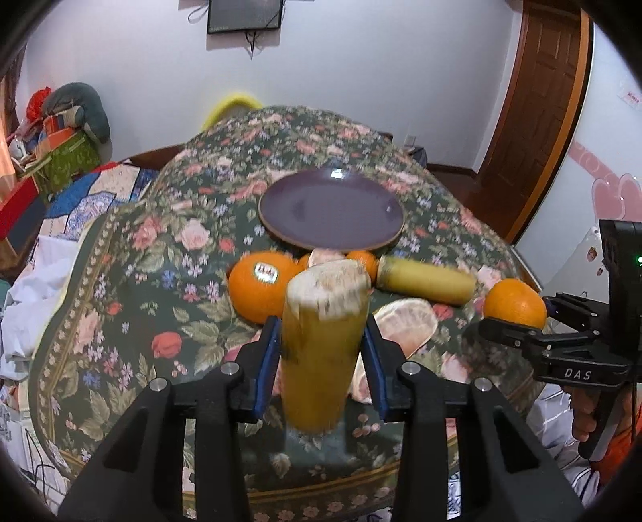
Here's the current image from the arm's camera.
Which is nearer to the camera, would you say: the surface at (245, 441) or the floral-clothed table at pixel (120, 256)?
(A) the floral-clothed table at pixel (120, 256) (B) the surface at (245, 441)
B
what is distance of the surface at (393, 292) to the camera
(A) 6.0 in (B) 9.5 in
B
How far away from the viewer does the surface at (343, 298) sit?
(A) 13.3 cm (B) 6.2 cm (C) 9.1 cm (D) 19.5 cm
C
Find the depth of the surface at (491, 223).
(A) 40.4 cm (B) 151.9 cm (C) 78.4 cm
B
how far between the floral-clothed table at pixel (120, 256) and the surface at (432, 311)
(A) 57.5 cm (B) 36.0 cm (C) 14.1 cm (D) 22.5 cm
B
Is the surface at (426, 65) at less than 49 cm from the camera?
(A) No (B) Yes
A
